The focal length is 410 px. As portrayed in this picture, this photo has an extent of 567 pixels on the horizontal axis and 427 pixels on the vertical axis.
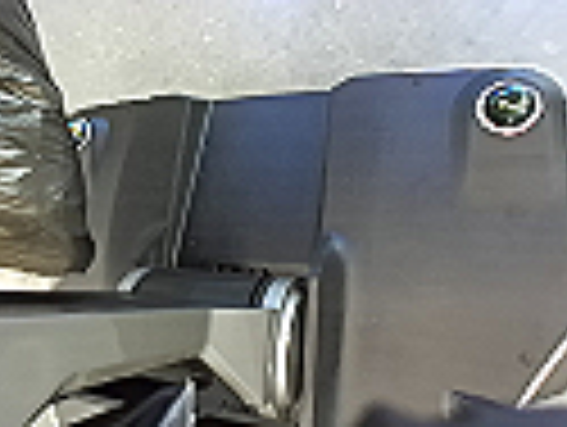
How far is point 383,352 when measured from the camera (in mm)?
377

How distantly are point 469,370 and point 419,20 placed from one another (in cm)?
56.0

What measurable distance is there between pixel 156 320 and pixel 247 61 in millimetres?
626

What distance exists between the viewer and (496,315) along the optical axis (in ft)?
1.20

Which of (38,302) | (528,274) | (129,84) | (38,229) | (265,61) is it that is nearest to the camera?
(38,302)

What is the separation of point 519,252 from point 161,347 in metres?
0.32

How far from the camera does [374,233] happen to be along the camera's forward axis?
402 mm

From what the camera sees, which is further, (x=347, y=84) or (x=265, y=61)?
(x=265, y=61)

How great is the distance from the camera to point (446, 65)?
2.394 ft

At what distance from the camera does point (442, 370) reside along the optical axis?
1.204 feet

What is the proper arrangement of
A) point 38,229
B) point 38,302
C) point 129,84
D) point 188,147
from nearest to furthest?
point 38,302
point 38,229
point 188,147
point 129,84

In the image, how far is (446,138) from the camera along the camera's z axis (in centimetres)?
40.7

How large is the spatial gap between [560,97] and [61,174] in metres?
0.43

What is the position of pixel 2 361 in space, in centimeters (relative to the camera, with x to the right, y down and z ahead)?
(-10.6, 5.6, 14.9)

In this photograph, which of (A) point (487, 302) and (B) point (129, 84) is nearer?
(A) point (487, 302)

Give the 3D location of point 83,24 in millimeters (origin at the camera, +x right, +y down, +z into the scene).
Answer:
(-490, -463, 980)

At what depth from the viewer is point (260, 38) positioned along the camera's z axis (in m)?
0.75

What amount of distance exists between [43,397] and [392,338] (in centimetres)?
29.5

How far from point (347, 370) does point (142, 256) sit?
270 mm

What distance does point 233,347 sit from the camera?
0.944 feet

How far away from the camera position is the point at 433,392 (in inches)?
14.40

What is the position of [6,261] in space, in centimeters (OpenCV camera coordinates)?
(-22.0, 3.8, 31.4)

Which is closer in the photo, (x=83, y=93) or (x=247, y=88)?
(x=247, y=88)
